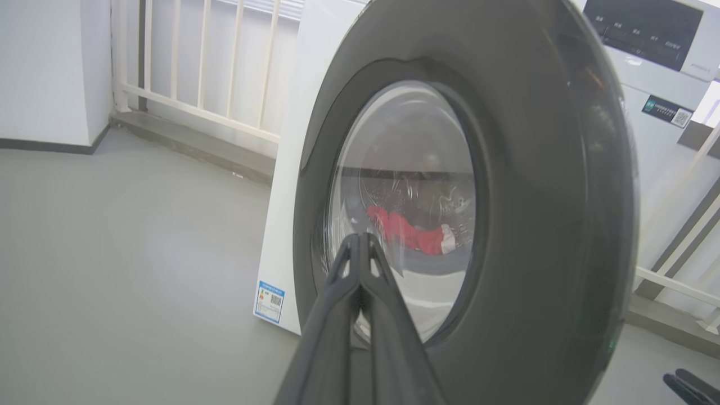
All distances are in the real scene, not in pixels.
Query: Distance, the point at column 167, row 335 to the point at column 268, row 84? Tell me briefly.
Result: They're about 116.2 centimeters apart.
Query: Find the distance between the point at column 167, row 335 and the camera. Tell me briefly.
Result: Depth: 60.5 centimeters.
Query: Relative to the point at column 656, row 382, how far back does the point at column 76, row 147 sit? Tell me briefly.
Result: About 28.8 centimeters further away.
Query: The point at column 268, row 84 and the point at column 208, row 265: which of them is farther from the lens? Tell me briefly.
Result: It would be the point at column 268, row 84.
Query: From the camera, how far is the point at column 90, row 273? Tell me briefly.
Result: About 68.2 centimeters from the camera.
